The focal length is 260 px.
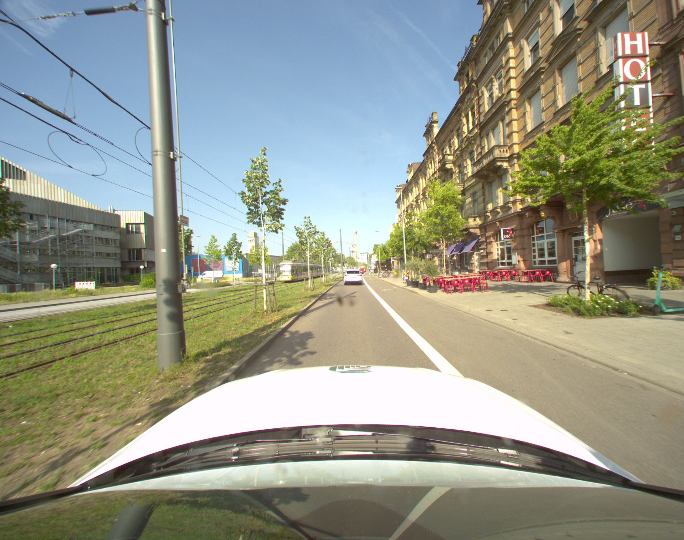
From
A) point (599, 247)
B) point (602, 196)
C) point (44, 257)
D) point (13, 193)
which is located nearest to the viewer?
point (602, 196)

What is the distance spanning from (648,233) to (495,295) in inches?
322

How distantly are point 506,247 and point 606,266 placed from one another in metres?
7.08

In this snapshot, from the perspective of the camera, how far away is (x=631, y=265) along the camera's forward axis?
12.2 meters

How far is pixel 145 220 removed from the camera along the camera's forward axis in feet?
202

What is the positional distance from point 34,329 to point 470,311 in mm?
14632

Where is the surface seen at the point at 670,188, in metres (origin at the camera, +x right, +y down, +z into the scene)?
(11.72, -2.87, 9.27)

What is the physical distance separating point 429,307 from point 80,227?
221 feet

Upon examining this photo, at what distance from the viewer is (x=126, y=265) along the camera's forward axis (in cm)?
5809

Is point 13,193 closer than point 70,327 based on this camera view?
No

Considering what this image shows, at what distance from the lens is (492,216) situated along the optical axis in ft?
66.9

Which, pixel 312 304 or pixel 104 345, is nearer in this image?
pixel 104 345

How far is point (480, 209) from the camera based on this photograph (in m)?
22.1

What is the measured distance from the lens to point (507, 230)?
17429mm

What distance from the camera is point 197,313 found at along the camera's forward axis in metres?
10.5

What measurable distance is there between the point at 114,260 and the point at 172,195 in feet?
226

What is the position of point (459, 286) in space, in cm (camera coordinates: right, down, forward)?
(584, 92, 1322)

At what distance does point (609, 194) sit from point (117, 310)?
21154 mm

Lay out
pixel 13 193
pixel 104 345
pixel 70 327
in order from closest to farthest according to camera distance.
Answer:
pixel 104 345
pixel 70 327
pixel 13 193

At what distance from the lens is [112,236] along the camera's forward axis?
54.4 meters

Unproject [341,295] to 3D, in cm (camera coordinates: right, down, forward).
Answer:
(-31, 160, 1514)

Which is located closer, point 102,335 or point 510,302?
point 102,335

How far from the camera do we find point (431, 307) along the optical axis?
996cm
